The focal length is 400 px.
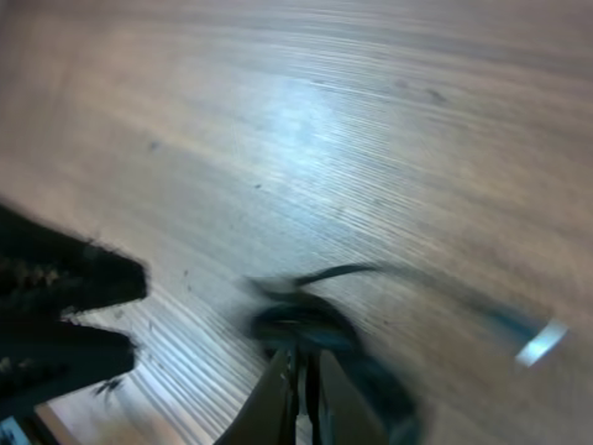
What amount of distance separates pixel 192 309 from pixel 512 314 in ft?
0.892

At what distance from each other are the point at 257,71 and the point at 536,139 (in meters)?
0.255

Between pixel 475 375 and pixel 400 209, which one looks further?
pixel 400 209

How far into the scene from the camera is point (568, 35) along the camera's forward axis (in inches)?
10.44

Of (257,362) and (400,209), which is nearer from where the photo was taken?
(400,209)

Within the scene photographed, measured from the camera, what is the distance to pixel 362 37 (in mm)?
342

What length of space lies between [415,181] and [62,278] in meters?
0.244

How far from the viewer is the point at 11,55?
2.127 ft

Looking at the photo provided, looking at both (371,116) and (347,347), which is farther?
(371,116)

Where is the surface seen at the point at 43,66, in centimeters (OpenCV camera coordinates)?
(-37.1, -23.0, 59.3)

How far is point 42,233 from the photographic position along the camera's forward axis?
0.385ft

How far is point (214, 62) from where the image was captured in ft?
1.392

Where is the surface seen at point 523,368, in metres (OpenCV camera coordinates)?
(0.143, 0.092, 0.247)

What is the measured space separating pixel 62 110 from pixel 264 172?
1.176 ft

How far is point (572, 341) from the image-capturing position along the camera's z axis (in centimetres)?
23.7

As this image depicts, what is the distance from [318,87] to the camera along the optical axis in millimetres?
356

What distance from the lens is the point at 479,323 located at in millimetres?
263
